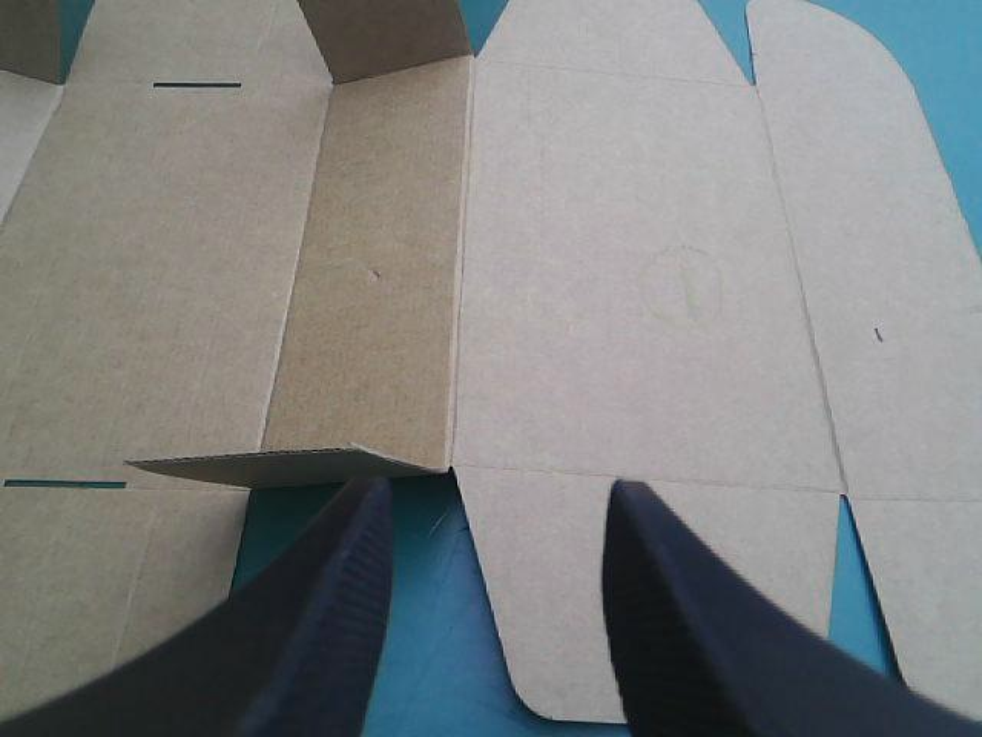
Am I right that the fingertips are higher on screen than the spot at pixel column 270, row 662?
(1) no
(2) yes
2
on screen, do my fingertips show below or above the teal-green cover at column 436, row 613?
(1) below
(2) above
2
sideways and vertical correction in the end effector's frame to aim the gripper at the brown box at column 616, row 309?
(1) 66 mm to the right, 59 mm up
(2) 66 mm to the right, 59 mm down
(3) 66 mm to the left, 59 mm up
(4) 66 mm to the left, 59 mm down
2
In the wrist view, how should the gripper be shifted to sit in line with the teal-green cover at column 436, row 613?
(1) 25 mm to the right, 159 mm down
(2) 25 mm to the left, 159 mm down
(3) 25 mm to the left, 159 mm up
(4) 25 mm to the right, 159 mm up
2
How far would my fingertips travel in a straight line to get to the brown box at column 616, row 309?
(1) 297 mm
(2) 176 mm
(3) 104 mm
1
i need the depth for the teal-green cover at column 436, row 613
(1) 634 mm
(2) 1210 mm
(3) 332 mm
3
